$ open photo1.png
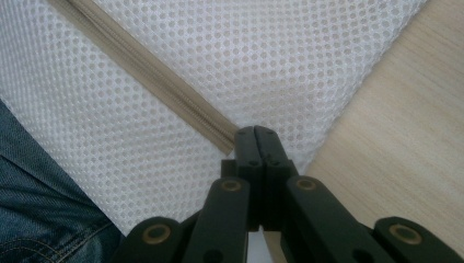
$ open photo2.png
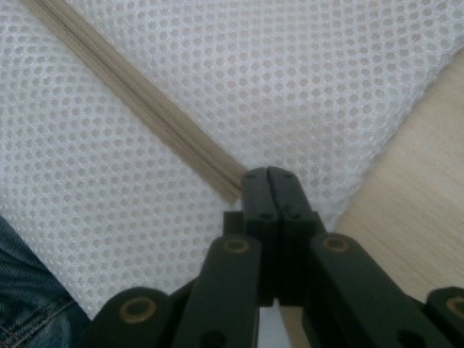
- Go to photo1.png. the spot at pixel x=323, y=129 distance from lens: 4.0 inches.
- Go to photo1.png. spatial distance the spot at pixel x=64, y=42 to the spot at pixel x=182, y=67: 2.2 inches.
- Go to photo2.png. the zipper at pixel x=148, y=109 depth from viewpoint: 3.9 inches.
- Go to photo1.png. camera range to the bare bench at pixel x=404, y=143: 4.0 inches.
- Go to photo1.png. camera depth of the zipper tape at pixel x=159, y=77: 3.9 inches.
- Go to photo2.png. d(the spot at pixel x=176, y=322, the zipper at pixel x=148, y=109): 2.6 inches.
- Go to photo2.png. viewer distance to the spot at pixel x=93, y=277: 3.9 inches.
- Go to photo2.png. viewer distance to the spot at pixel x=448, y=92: 4.0 inches.
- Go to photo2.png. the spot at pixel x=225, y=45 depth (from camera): 3.8 inches.
